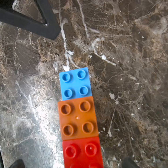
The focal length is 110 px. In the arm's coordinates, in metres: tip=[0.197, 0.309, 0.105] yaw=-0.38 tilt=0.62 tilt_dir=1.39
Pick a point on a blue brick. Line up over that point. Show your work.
Blue brick: at (75, 84)
Spot straight below the gripper: (73, 165)
Gap right in the image ≈ -0.001 m
Gap up in the image ≈ 0.069 m
Image right, in the arm's axes = (cos(yaw), sin(yaw)) = (cos(-0.38), sin(-0.38)) = (0.929, -0.371)
Image up, in the arm's axes = (-sin(yaw), cos(yaw)) = (0.371, 0.929)
Move = gap right * image right + gap up * image up = -0.001 * (0.929, -0.371) + 0.069 * (0.371, 0.929) = (0.025, 0.064) m
Goal = tip + move = (0.197, 0.309) + (0.025, 0.064) = (0.222, 0.373) m
Distance to move = sqrt(0.025^2 + 0.064^2) = 0.069 m
Already lined up (within 0.02 m)? 0.069 >= 0.02, so no
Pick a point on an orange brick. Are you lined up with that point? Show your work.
Orange brick: at (77, 118)
Spot straight below the gripper: (73, 165)
Gap right in the image ≈ 0.004 m
Gap up in the image ≈ 0.036 m
Image right, in the arm's axes = (cos(yaw), sin(yaw)) = (cos(-0.38), sin(-0.38)) = (0.929, -0.371)
Image up, in the arm's axes = (-sin(yaw), cos(yaw)) = (0.371, 0.929)
Move = gap right * image right + gap up * image up = 0.004 * (0.929, -0.371) + 0.036 * (0.371, 0.929) = (0.017, 0.032) m
Goal = tip + move = (0.197, 0.309) + (0.017, 0.032) = (0.214, 0.341) m
Distance to move = sqrt(0.017^2 + 0.032^2) = 0.036 m
Lined up (within 0.02 m)? 0.036 >= 0.02, so no
